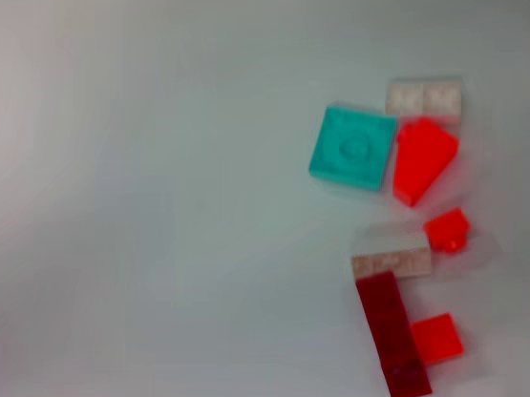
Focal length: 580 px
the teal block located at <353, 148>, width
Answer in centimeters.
3.1 cm wide.
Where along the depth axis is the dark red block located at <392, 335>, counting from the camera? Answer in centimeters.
22.0 cm, roughly.
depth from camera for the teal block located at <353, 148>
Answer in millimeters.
Estimated at 247 mm.
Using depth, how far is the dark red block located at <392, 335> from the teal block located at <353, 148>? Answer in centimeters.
Approximately 8.0 cm.
